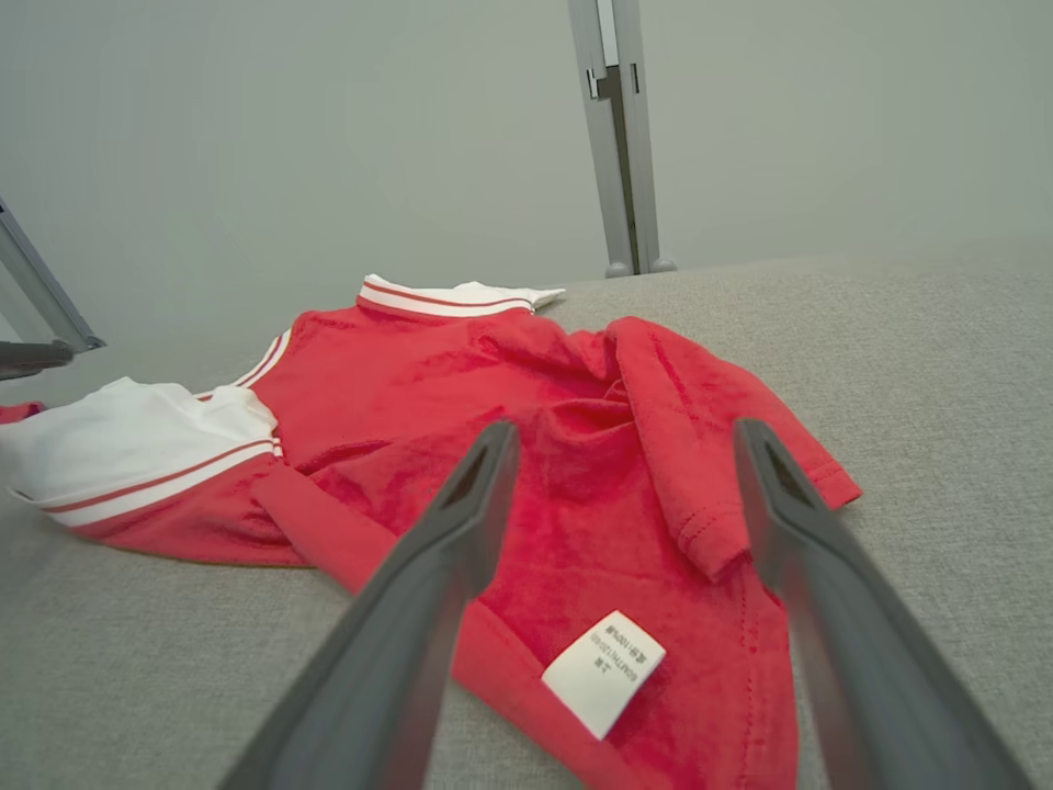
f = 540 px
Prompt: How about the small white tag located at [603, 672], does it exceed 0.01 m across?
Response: yes

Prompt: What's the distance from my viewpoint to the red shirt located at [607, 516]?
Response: 20.6 cm

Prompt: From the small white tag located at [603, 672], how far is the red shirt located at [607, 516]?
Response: 5.8 cm

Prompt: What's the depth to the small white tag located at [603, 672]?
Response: 16.1 cm

